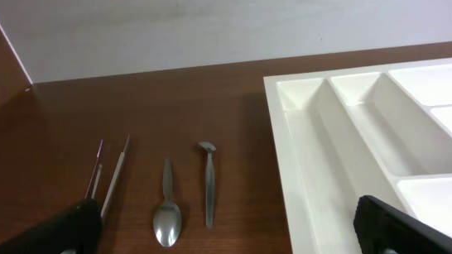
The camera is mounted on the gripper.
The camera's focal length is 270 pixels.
1. Someone directly in front of the camera, looking back at it, wants to face the tray seen at (382, 127). Should they turn right or left?
left
2. Moving sideways at a steady speed, the tray seen at (382, 127) would exit the picture quickest by heading which way, right or left?
right
